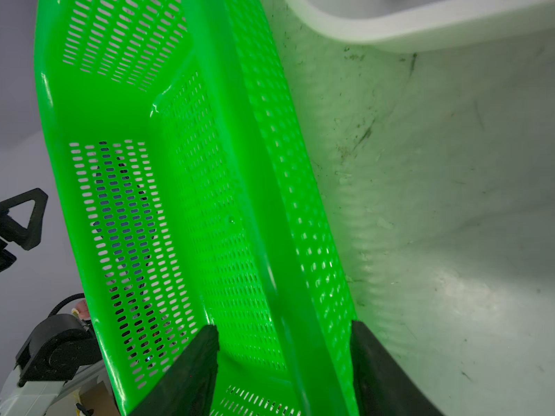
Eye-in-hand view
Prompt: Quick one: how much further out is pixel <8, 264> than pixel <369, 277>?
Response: Around 15.1cm.

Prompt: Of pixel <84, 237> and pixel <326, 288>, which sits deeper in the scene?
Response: Pixel <84, 237>.

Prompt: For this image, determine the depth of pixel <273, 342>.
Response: Around 20.4cm.

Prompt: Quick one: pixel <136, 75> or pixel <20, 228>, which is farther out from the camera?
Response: Pixel <20, 228>.

